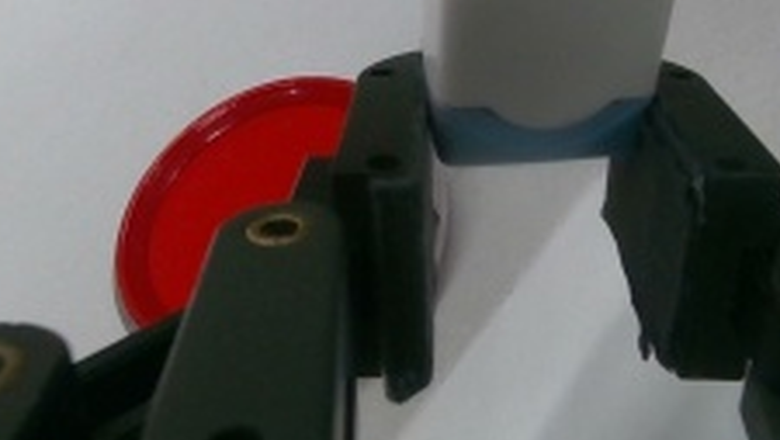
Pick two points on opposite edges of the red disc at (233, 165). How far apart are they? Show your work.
Actual size ≈ 6.8 cm
Edges: (116, 286), (320, 78)
Size in the image = √((320 − 116)² + (286 − 78)²) = 291 px
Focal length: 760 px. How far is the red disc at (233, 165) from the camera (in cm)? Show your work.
Distance = focal length × actual size / size in the image = 760 × 6.8 / 291 = 17.8 cm
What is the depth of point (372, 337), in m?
0.09
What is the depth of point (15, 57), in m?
0.26
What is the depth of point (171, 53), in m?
0.24
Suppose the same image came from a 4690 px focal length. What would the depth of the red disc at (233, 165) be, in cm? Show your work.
Distance = focal length × actual size / size in the image = 4690 × 6.8 / 291 = 109.6 cm
